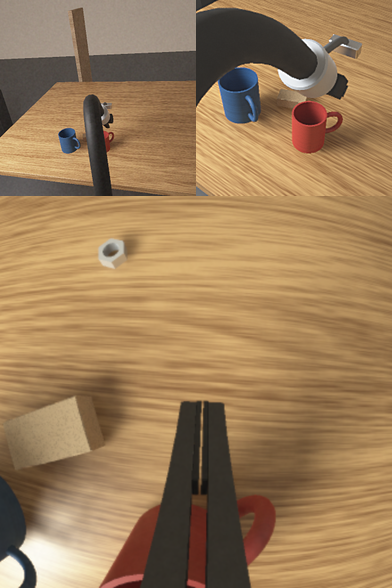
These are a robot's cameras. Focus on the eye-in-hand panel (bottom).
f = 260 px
Is the box leftward or rightward of the gripper? Left.
Which way is the nut from the fingertips, left or right, and how far in m? 0.072 m to the left.
how far is the box in front of gripper along the direction its pointing
Answer in m. About 0.011 m.
